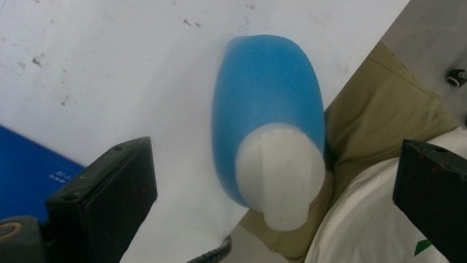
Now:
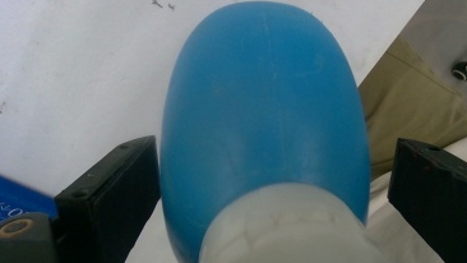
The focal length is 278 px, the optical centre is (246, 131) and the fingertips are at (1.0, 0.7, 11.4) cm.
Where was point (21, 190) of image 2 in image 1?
[75, 166]
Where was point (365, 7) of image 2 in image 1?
[346, 24]
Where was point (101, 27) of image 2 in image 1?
[144, 40]
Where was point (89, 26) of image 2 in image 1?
[135, 39]
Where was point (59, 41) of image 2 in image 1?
[112, 50]
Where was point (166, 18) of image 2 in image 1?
[193, 33]
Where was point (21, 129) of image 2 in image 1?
[78, 118]
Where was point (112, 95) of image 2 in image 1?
[149, 92]
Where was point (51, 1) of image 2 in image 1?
[108, 21]
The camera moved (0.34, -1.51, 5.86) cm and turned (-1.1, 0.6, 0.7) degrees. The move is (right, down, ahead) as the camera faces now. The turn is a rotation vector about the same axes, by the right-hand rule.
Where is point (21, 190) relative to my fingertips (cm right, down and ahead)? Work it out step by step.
Match in image 1: (75, 166)
Lens distortion: small
With the camera's turn undone = (75, 166) rotated by (1.1, -0.6, -0.7) degrees = (72, 163)
Disparity in x = 72 - 21 = 51 px
Pixels from centre = 72 - 246 = -174 px
Depth = (focal length · move right - pixels from centre · move ahead) / disparity = (278 · 0.34 - (-174) · 5.86) / 51 = (94.52 - (-1019.64)) / 51 = 1114.16 / 51 = 21.8 cm
Right of the camera ≈ -17.9 cm
Down from the camera ≈ 4.7 cm
Offset = (right, down, depth) - fingertips = (-17.9, 4.7, 21.8) - (1.0, 0.7, 11.4) = (-18.9, 4.0, 10.4) cm
Would closing now pinch that exact spot? no
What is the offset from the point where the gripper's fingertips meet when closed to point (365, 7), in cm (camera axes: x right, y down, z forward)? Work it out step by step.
Match in image 1: (346, 24)
Lens distortion: small
With the camera's turn undone = (346, 24) rotated by (1.1, -0.6, -0.7) degrees = (342, 17)
Disparity in x = 342 - 365 = -23 px
Pixels from centre = 342 - 246 = 96 px
Depth = (focal length · move right - pixels from centre · move ahead) / disparity = (278 · 0.34 - 96 · 5.86) / (-23) = (94.52 - 562.56) / (-23) = -468.04 / (-23) = 20.3 cm
Right of the camera ≈ 8.8 cm
Down from the camera ≈ -9.2 cm
Offset = (right, down, depth) - fingertips = (8.8, -9.2, 20.3) - (1.0, 0.7, 11.4) = (7.8, -9.9, 8.9) cm
Would closing now pinch that exact spot? no
